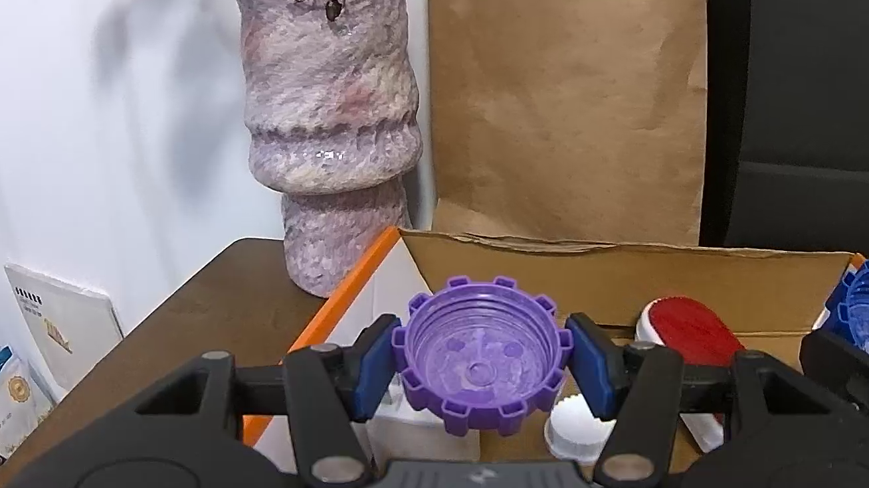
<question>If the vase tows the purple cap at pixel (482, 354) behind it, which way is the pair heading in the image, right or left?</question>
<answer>left</answer>
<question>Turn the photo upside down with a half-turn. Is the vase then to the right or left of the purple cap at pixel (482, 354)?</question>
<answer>right</answer>
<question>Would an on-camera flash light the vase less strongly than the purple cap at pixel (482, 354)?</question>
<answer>yes</answer>
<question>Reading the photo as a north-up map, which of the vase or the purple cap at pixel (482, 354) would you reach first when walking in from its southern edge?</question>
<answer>the purple cap</answer>
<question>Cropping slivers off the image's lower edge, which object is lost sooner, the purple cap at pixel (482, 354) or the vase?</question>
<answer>the purple cap</answer>
